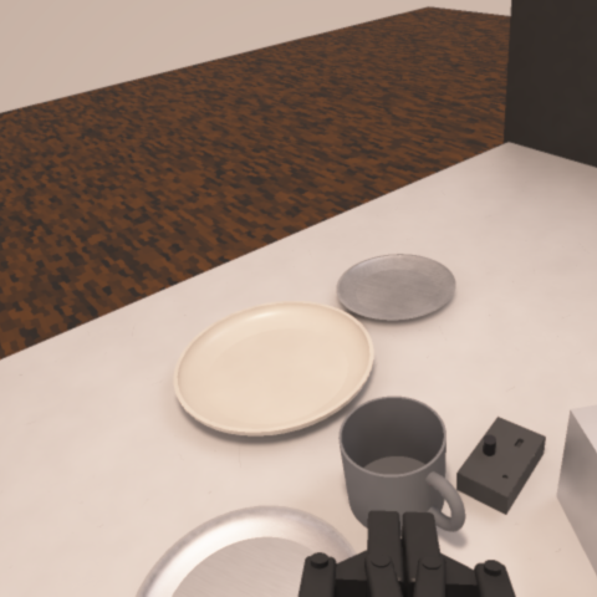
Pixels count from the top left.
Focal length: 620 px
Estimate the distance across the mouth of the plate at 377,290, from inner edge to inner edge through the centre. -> 13.4 centimeters
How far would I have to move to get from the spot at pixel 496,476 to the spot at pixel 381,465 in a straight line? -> 9.6 centimeters
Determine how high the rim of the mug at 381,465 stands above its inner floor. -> 6.6 centimeters
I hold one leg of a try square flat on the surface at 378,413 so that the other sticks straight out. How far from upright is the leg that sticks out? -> 89°
